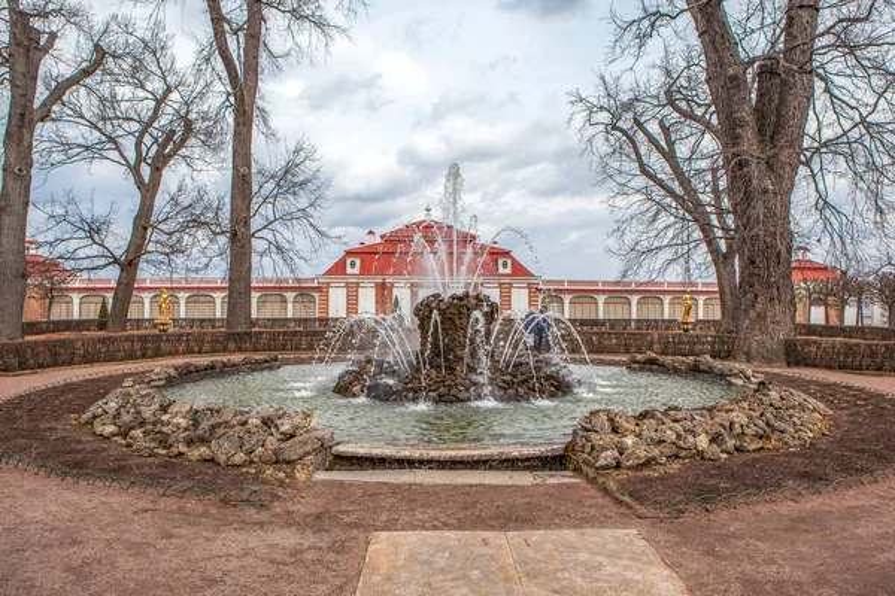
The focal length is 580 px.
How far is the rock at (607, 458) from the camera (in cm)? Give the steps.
Opposite edges: (596, 460), (620, 460)
Actual size ≈ 19.3 cm
Size in the image = 620 - 596 = 24 px
Distance = focal length × actual size / size in the image = 580 × 19.3 / 24 = 466.4 cm
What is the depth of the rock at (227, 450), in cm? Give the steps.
Opposite edges: (212, 455), (239, 441)
Actual size ≈ 26.1 cm
Size in the image = √((239 - 212)² + (455 - 441)²) = 30 px
Distance = focal length × actual size / size in the image = 580 × 26.1 / 30 = 504.6 cm
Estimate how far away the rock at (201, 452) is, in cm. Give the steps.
Opposite edges: (184, 455), (213, 455)
Actual size ≈ 24.8 cm
Size in the image = 213 - 184 = 29 px
Distance = focal length × actual size / size in the image = 580 × 24.8 / 29 = 496.0 cm
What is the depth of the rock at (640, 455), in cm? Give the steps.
Opposite edges: (620, 460), (660, 452)
Actual size ≈ 33.8 cm
Size in the image = √((660 - 620)² + (460 - 452)²) = 41 px
Distance = focal length × actual size / size in the image = 580 × 33.8 / 41 = 478.1 cm
